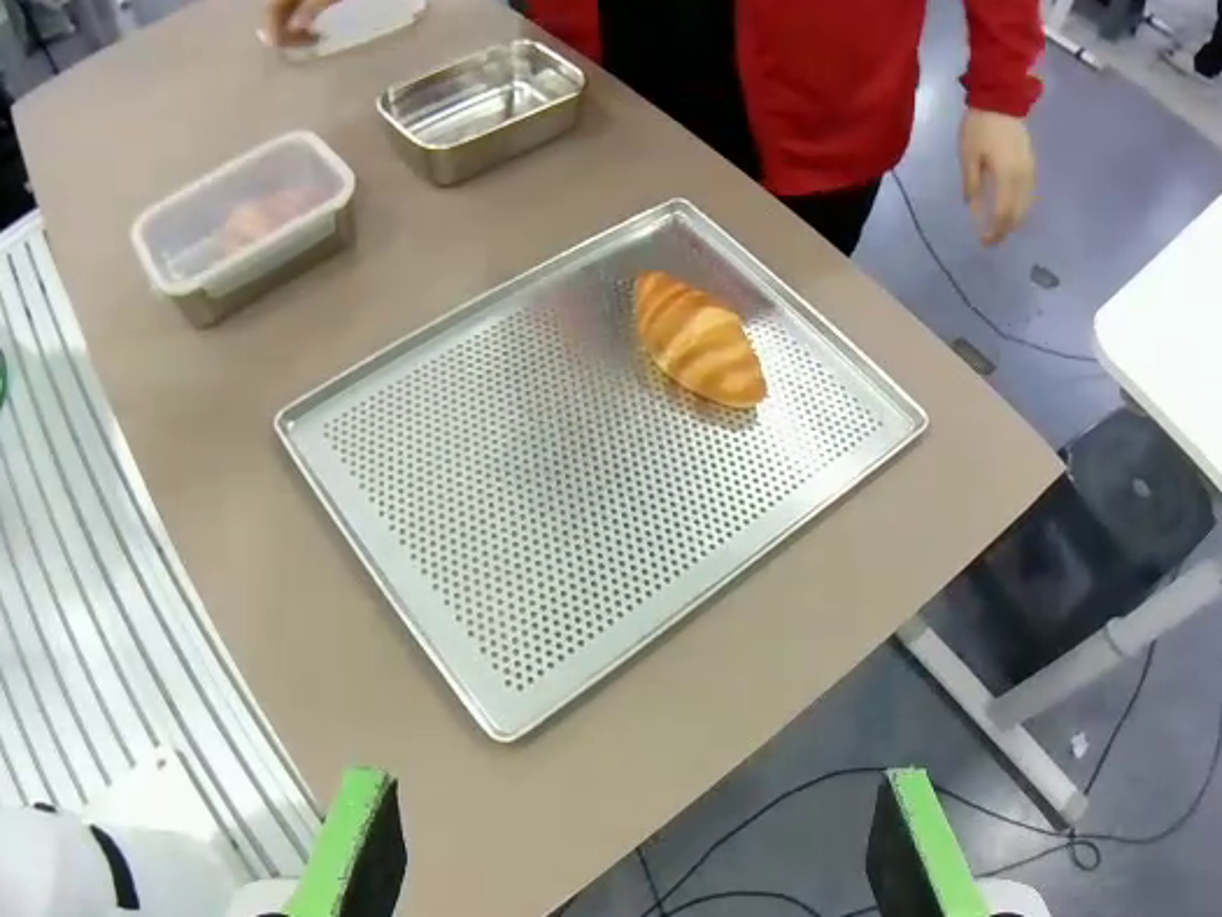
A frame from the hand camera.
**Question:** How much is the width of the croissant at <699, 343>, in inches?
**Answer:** Best guess: 2.8 inches.

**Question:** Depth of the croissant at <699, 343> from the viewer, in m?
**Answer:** It's roughly 0.604 metres from the lens.

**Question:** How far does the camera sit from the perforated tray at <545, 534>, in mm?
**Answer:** Somewhere near 575 millimetres.

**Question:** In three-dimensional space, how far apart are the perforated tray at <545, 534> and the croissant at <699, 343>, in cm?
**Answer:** 17.9 centimetres

